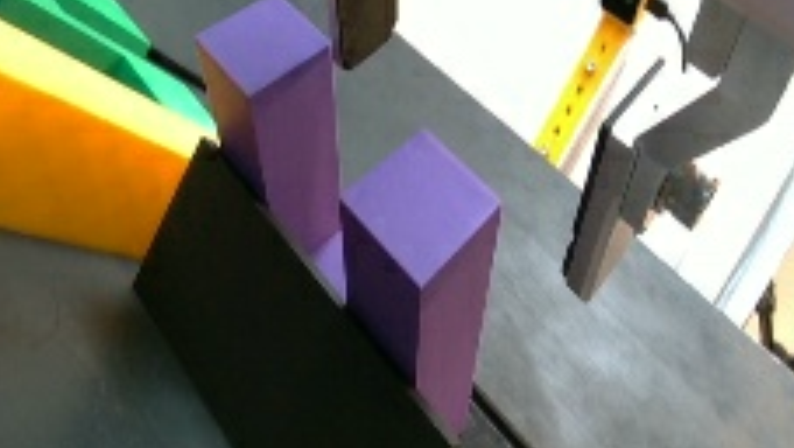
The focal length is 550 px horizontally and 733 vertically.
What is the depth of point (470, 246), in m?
0.137
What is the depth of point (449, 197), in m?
0.140
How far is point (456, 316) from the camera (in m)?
0.151
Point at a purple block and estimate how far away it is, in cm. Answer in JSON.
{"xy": [421, 232], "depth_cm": 13.4}
